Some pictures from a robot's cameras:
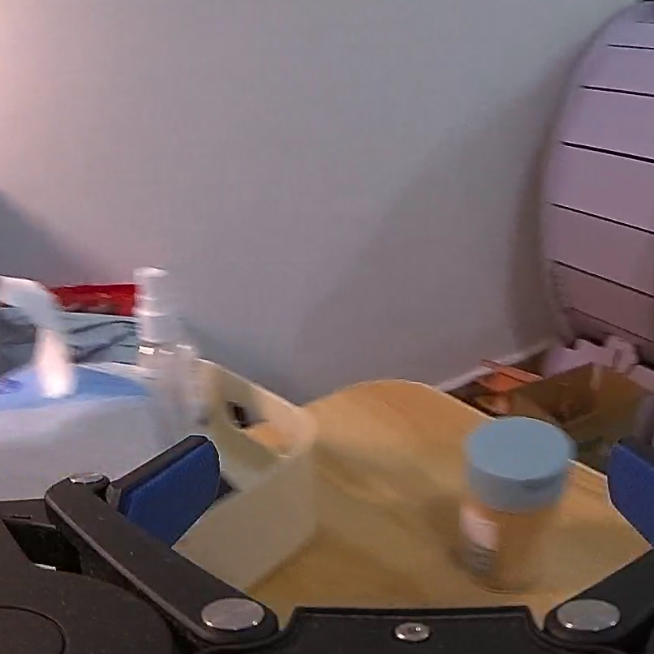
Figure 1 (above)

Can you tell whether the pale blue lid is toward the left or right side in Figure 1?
right
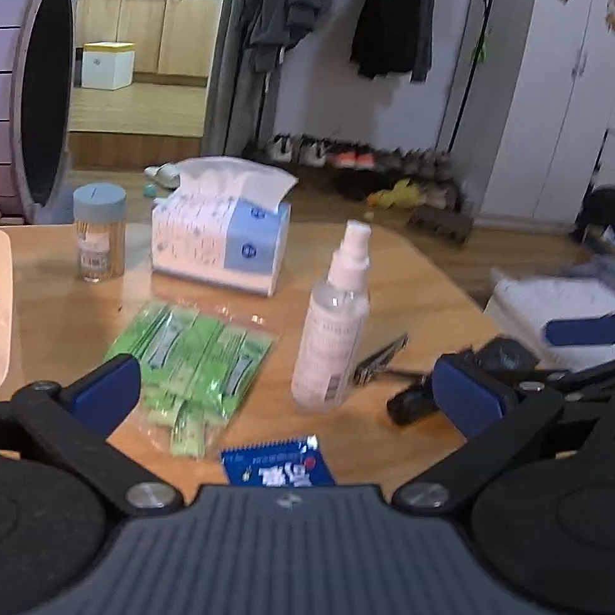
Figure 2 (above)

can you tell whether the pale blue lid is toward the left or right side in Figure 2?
left
